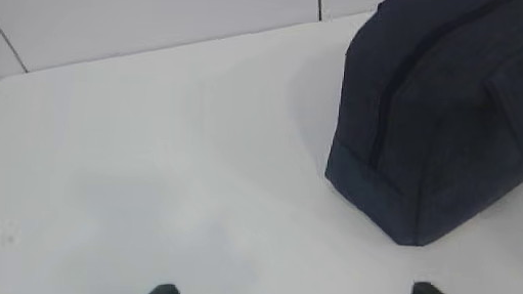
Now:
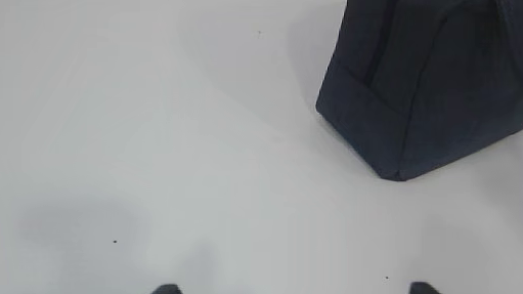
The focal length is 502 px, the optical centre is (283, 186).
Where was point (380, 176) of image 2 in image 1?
[395, 242]
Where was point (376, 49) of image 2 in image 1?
[376, 139]
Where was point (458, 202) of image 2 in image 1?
[480, 265]
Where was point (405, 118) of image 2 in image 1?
[415, 200]
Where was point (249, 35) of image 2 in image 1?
[250, 98]
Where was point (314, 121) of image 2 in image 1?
[325, 187]
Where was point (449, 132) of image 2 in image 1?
[462, 202]
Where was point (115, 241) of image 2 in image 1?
out of view
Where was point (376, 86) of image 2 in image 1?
[381, 170]
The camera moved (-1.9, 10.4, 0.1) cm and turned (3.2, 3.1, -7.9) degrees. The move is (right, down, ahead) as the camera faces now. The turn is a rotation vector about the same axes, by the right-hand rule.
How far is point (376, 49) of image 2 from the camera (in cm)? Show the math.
Same point in image 1: (376, 139)
Lens distortion: small
With the camera's turn undone = (376, 139) rotated by (-3.2, -3.1, 7.9) degrees = (352, 179)
Shift in y = 179 - 49 = 130 px
Pixels from centre = 179 - 186 = -7 px
Depth = (focal length * move down - pixels from centre * move ahead) / shift = (502 * 10.4 - (-7) * 0.1) / 130 = (5220.8 - (-0.7)) / 130 = 5221.5 / 130 = 40.2 cm
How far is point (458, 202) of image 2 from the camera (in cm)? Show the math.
Same point in image 1: (480, 265)
Lens distortion: small
With the camera's turn undone = (480, 265) rotated by (-3.2, -3.1, 7.9) degrees = (437, 317)
Shift in y = 317 - 202 = 115 px
Pixels from centre = 317 - 186 = 131 px
Depth = (focal length * move down - pixels from centre * move ahead) / shift = (502 * 10.4 - 131 * 0.1) / 115 = (5220.8 - 13.1) / 115 = 5207.7 / 115 = 45.3 cm
